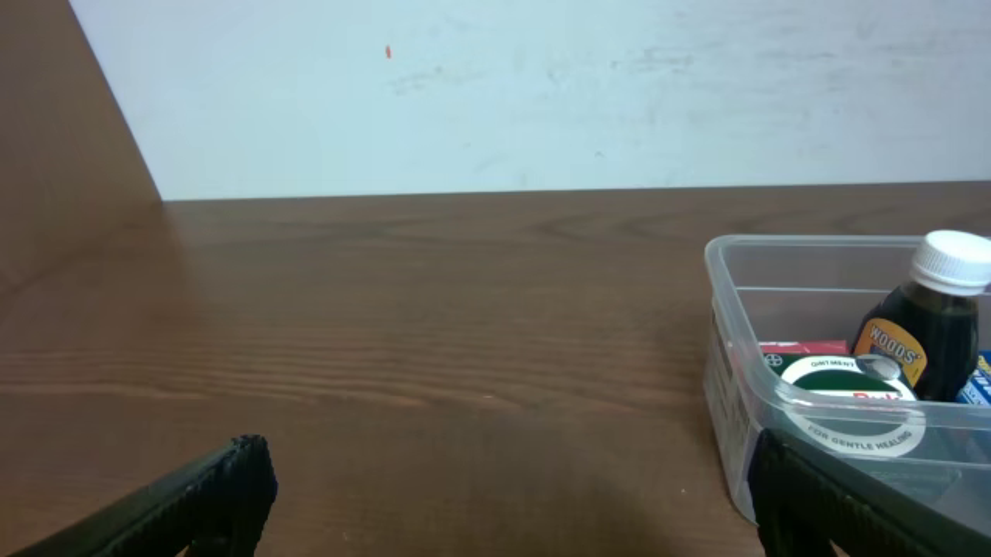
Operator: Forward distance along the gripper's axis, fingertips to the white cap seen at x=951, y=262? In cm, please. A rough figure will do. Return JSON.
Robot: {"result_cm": 14}
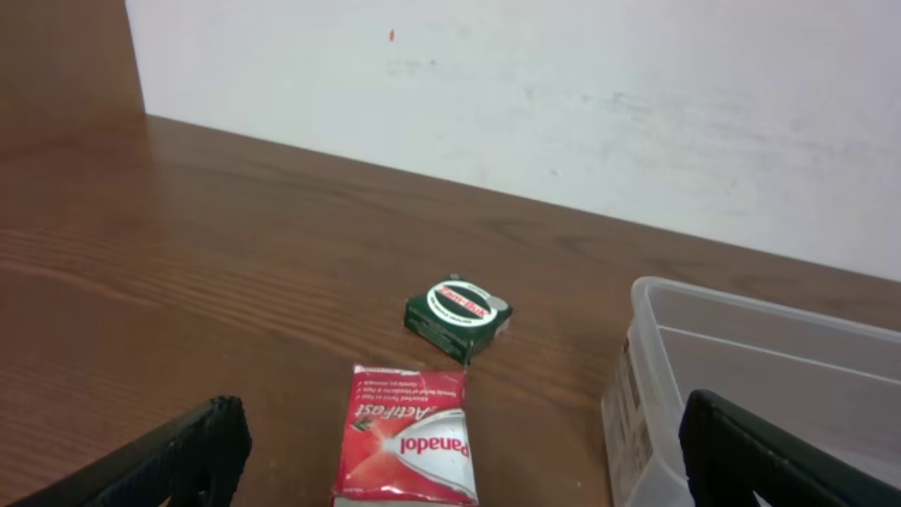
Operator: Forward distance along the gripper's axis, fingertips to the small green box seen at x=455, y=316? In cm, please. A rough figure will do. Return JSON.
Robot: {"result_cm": 22}
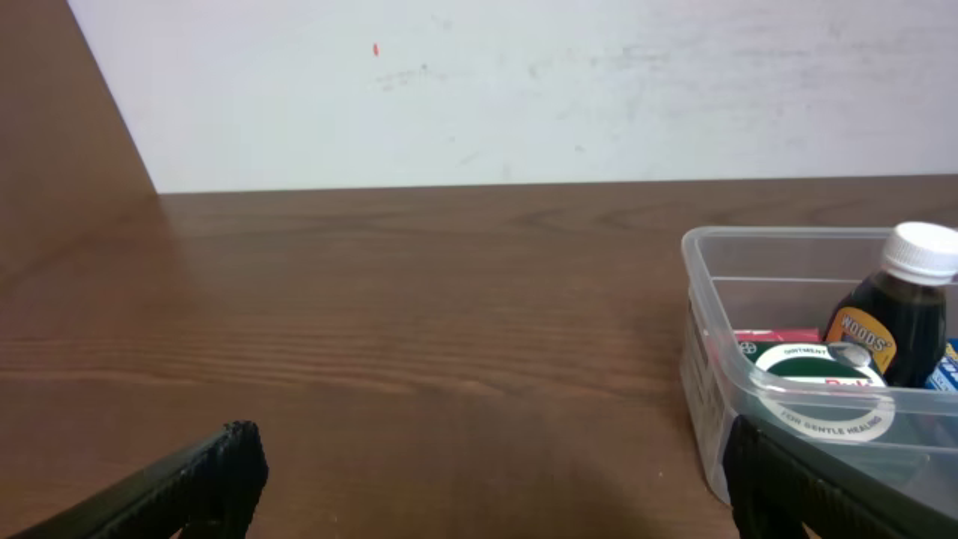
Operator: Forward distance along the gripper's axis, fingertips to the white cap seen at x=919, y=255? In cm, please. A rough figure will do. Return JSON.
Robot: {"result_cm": 14}
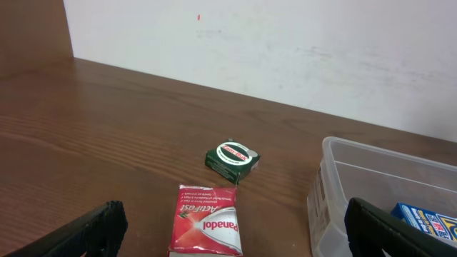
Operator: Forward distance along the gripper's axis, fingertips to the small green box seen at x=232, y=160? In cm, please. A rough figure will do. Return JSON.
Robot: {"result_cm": 22}
